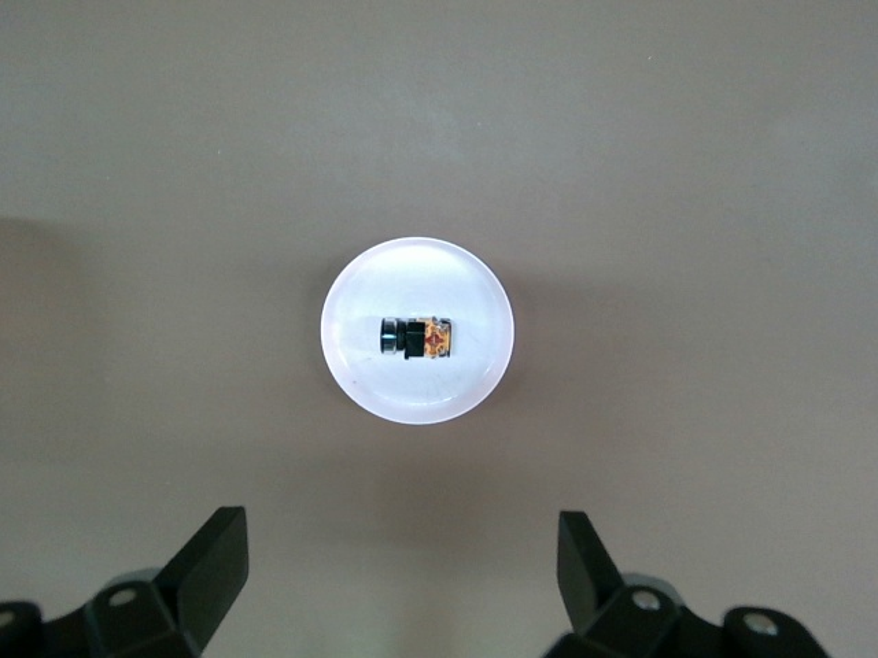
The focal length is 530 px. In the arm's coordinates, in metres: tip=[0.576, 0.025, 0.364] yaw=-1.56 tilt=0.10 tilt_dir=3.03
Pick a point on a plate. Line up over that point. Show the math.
Plate: pixel (406, 277)
Where the gripper would land: (431, 313)
Error right in the image ≈ -0.024 m
Error up in the image ≈ 0.036 m
Image right, in the arm's axes = (cos(yaw), sin(yaw)) = (cos(-1.56), sin(-1.56)) = (0.011, -1.000)
Image up, in the arm's axes = (-sin(yaw), cos(yaw)) = (1.000, 0.011)
Move = error right × image right + error up × image up = -0.024 × (0.011, -1.000) + 0.036 × (1.000, 0.011) = (0.036, 0.024) m
Goal = tip + move = (0.576, 0.025) + (0.036, 0.024) = (0.612, 0.049) m
Distance to move = √(0.036² + 0.024²) = 0.043 m
Already lined up (within 0.02 m)? 0.043 ≥ 0.02, so no
